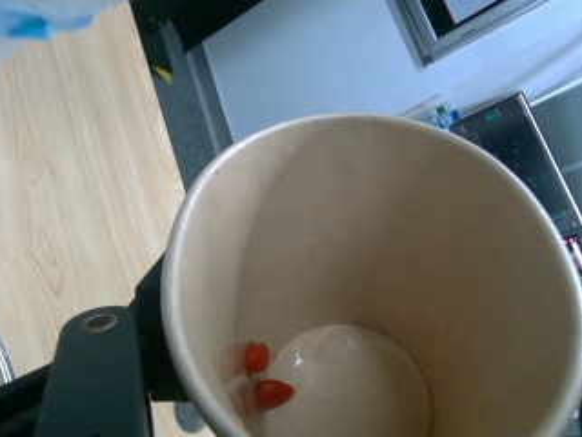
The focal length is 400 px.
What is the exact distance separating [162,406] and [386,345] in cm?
30.2

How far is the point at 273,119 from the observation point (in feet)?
5.396

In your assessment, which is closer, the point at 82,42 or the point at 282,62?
the point at 82,42

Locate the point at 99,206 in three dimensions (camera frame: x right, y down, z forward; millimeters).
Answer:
(-188, -12, 395)

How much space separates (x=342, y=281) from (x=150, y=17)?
5.418 ft

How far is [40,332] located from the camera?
308 millimetres

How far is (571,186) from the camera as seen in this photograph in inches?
69.95

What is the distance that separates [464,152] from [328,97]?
151.3 cm

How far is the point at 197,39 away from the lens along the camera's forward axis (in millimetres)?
1491

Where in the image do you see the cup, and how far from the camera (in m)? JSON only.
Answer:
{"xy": [399, 226], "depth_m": 0.113}

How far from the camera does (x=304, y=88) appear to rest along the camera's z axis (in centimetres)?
157.5

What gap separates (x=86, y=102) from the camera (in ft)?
1.418

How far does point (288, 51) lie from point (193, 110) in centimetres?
47.1

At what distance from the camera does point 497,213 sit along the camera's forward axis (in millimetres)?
85

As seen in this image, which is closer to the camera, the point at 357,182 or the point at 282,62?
the point at 357,182

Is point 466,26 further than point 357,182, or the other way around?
point 466,26

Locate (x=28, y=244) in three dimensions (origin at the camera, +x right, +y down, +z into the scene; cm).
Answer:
(-21.0, 2.1, 32.5)

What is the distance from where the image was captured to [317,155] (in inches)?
3.86
